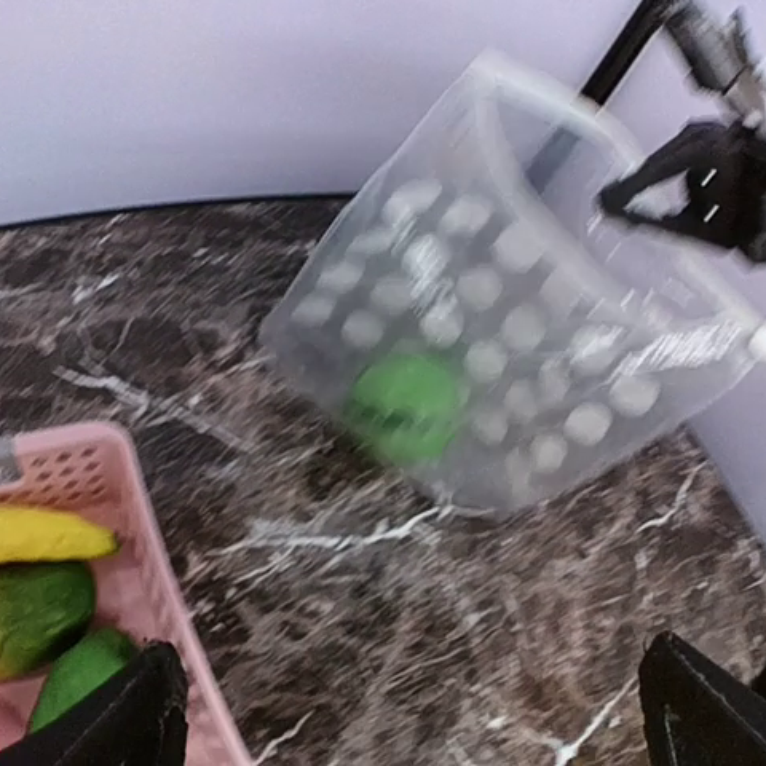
How far are the fingers' ends from the banana seen at <2, 543>? Give it in cm. Digits only.

24.5

In this image, is the pink basket seen at <110, 479> less than 60 centimeters from the tips of the fingers? (Y/N)

Y

